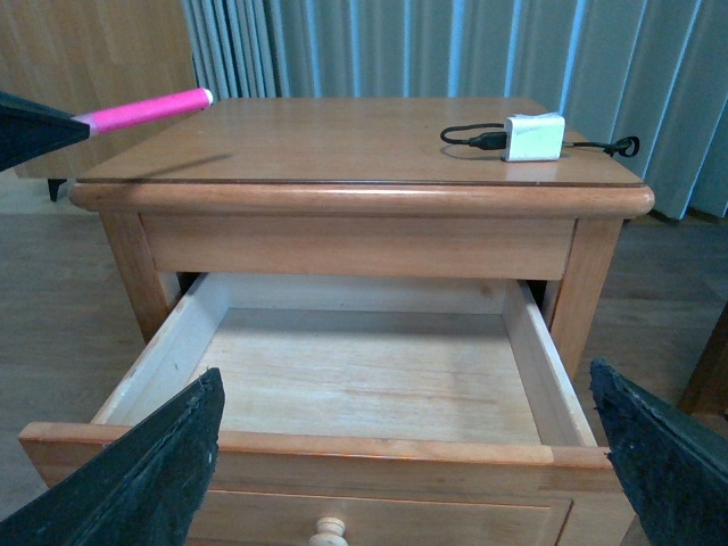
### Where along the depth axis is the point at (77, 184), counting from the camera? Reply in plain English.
Roughly 38.0 centimeters.

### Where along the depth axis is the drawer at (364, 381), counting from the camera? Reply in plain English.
Roughly 44.7 centimeters.

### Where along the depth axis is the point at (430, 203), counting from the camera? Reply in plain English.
Roughly 35.8 centimeters.

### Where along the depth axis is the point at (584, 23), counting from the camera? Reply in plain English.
Roughly 118.8 centimeters.

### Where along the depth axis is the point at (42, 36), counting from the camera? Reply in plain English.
Roughly 135.2 centimeters.

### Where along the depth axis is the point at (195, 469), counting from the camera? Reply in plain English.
Roughly 8.5 centimeters.

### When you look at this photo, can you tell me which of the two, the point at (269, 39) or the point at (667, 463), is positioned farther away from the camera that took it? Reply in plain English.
The point at (269, 39) sits farther back.

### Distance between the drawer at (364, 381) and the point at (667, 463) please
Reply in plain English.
I get 37.8 centimeters.

